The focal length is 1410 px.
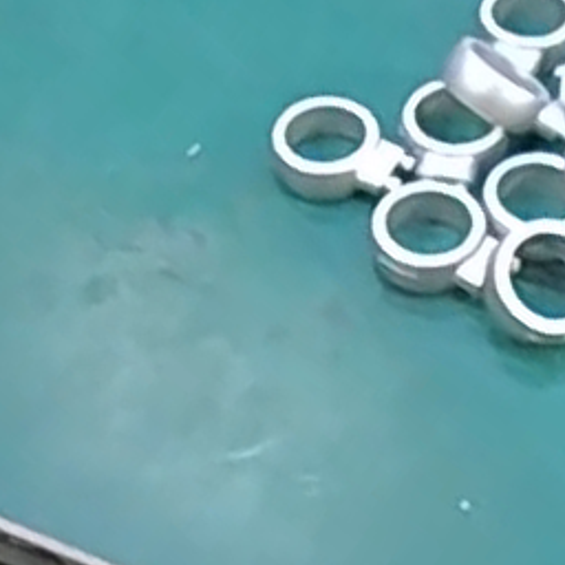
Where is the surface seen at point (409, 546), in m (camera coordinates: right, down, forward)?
(0.025, 0.052, 0.275)

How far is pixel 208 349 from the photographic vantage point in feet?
1.027

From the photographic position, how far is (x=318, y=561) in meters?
0.276

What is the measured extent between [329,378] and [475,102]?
3.01 inches

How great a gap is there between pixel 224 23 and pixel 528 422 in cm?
14.8

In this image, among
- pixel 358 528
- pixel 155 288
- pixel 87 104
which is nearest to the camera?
pixel 358 528

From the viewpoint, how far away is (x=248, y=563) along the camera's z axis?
27.8 centimetres

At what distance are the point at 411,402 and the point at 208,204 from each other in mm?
74

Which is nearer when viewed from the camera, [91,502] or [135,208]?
[91,502]

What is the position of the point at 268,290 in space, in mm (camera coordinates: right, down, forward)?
(-3, 2, 323)

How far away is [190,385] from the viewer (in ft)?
1.008

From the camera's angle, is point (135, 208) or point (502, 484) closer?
point (502, 484)

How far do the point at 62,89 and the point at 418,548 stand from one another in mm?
160

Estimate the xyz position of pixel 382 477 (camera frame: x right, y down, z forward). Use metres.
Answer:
(0.021, 0.040, 0.288)

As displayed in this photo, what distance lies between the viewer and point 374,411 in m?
0.300

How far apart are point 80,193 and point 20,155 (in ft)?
0.069

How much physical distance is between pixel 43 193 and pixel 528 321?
0.122m

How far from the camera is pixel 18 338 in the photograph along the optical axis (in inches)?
12.43

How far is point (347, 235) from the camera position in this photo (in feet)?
1.080

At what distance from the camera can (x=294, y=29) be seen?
1.239 ft

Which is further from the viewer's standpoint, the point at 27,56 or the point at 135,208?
the point at 27,56

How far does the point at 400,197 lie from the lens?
0.323m

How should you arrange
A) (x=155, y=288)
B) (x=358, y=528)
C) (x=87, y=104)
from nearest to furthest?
(x=358, y=528)
(x=155, y=288)
(x=87, y=104)
